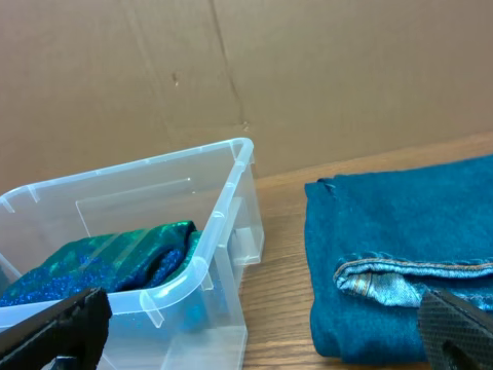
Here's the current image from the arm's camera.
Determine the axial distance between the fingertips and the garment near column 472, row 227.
18.6 cm.

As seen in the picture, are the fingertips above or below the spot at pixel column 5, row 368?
Above.

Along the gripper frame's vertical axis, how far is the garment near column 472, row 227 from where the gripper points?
Down 9.0 cm.

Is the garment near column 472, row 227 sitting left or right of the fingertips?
Right.

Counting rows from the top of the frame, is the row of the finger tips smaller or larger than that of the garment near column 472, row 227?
Larger.

